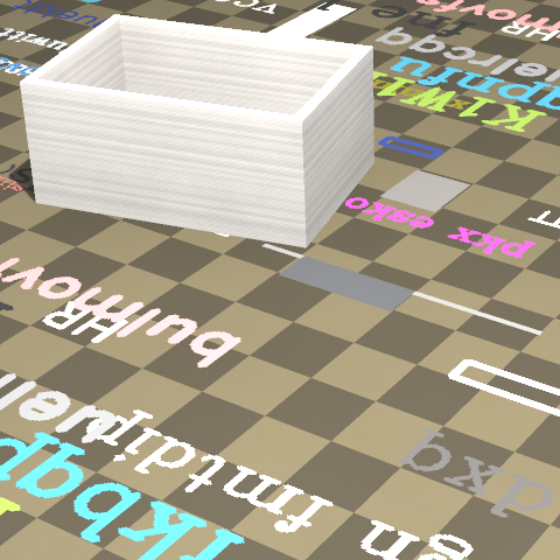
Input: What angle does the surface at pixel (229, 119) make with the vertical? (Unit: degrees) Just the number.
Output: 0
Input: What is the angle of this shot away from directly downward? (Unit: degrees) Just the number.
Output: 60
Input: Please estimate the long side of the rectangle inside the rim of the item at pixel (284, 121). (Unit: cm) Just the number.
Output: 9.0
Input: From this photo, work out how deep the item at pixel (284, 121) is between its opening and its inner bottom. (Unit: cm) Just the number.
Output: 4.0
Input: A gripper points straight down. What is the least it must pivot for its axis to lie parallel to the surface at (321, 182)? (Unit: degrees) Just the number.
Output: 0
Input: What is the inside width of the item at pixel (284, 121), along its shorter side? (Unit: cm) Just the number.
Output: 5.7
